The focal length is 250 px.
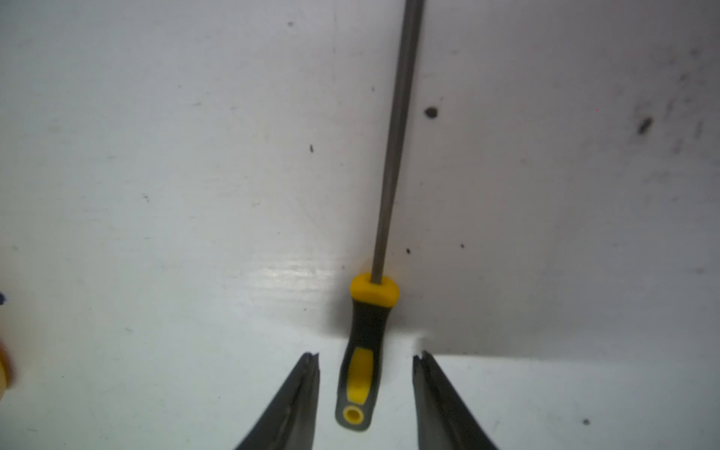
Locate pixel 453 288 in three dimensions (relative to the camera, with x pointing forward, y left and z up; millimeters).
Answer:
(88, -33, -21)

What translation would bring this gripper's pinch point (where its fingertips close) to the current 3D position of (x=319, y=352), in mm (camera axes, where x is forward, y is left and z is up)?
(14, 18, -1)

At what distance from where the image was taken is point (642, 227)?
0.240ft

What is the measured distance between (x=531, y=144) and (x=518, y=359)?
2.85 inches

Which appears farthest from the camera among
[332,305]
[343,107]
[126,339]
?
[126,339]

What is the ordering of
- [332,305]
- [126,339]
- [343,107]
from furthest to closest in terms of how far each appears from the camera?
[126,339] → [332,305] → [343,107]

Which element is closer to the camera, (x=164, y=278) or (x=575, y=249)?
(x=575, y=249)

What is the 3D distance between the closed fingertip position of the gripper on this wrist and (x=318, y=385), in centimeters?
3.0

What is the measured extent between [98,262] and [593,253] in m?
0.189

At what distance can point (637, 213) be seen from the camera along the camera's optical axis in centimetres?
7.2

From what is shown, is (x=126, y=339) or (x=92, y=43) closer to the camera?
(x=92, y=43)

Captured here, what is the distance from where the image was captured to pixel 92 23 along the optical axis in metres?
0.077

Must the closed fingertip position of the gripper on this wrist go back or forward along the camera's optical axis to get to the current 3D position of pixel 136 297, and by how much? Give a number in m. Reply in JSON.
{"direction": "forward", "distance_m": 0.019}

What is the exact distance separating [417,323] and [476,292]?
24 millimetres

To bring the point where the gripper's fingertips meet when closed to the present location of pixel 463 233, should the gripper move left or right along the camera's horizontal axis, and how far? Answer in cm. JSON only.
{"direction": "right", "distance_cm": 3.3}

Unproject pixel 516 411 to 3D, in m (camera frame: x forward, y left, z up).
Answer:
(0.102, -0.063, -0.071)

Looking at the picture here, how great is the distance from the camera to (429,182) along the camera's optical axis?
0.078 meters

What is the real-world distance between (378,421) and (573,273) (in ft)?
0.330

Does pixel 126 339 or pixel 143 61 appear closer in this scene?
pixel 143 61

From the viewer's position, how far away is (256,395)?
12.5 centimetres

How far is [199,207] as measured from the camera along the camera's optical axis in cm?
9.3

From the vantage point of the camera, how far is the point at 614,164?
0.069 meters

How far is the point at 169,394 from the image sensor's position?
0.442 ft

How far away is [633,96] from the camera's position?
64mm

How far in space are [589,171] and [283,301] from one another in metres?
0.110

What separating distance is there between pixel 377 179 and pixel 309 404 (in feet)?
0.249

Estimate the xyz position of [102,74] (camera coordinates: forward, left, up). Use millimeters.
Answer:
(82, 84, 45)
